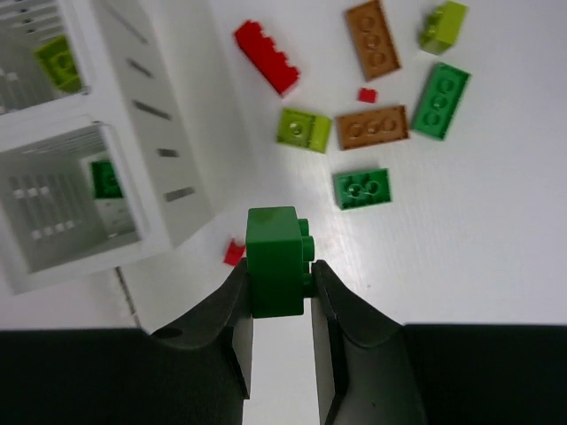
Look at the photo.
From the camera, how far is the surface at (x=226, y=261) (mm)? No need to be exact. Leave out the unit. 332
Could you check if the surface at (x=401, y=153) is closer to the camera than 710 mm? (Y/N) Y
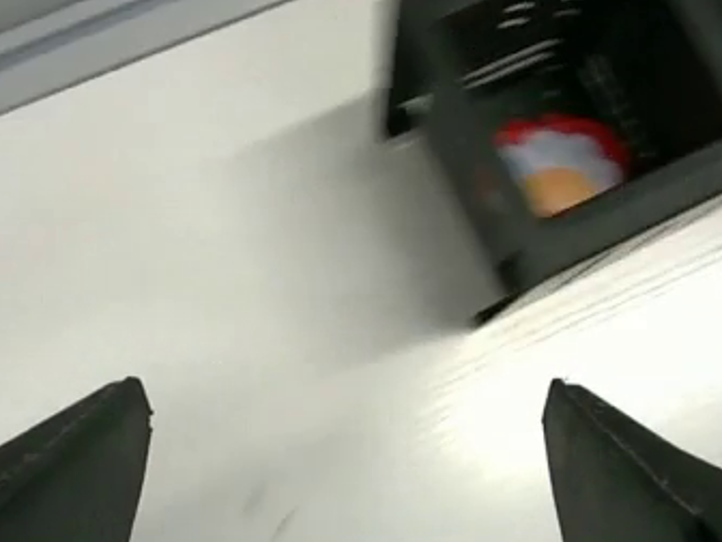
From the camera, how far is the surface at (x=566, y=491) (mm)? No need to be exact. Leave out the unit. 132
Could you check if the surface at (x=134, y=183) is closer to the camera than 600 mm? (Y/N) Y
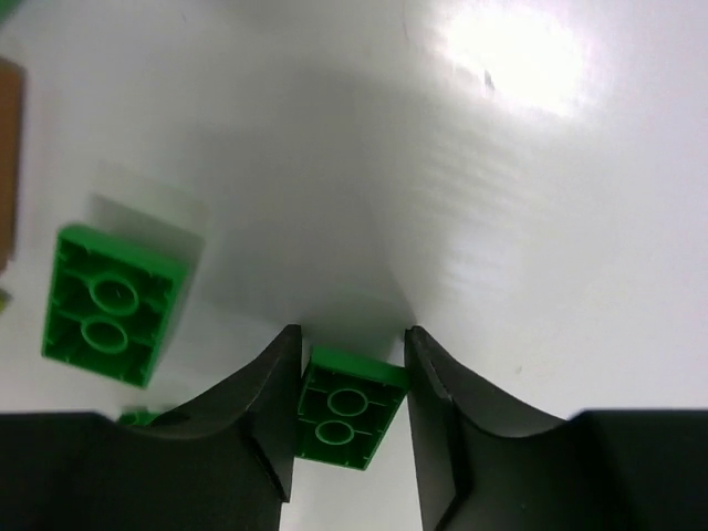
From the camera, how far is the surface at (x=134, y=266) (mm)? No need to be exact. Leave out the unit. 119
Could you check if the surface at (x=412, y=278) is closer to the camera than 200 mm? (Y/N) Y
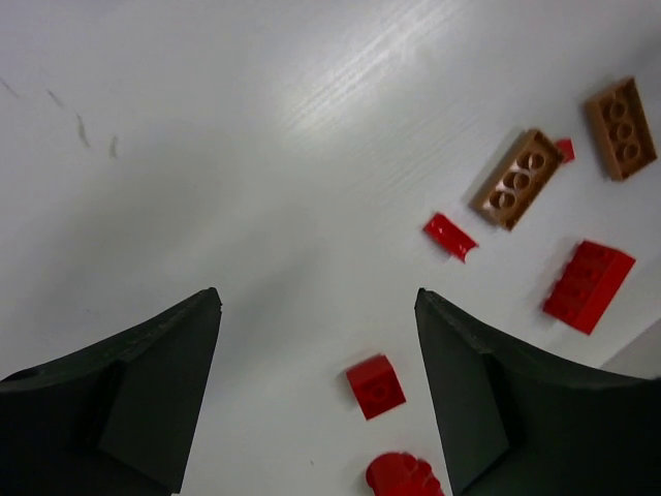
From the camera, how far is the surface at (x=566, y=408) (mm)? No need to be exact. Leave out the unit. 54
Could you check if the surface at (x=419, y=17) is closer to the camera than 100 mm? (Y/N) N
